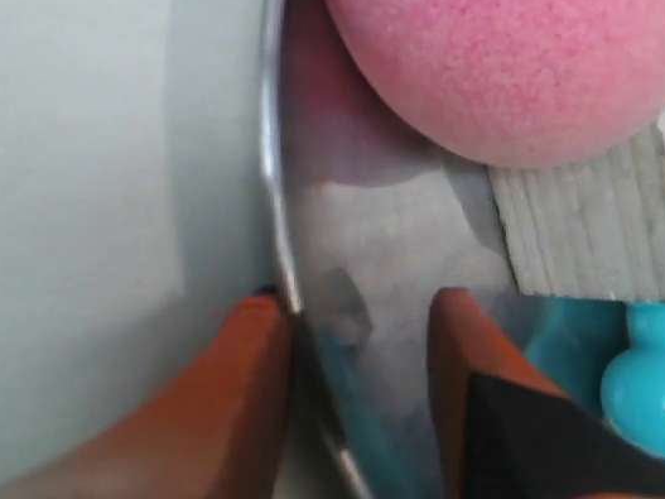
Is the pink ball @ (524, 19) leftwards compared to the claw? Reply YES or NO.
NO
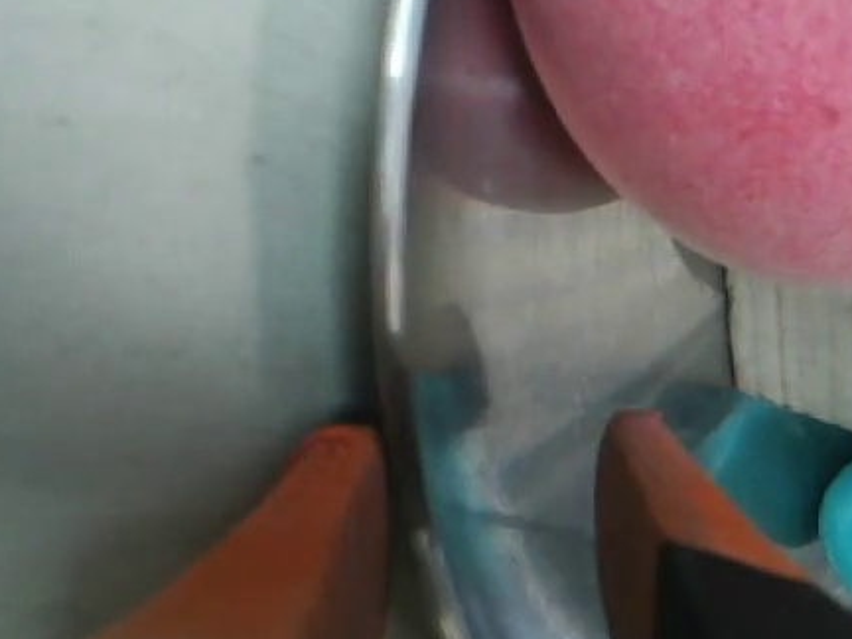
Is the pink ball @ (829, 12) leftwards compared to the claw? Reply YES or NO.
NO
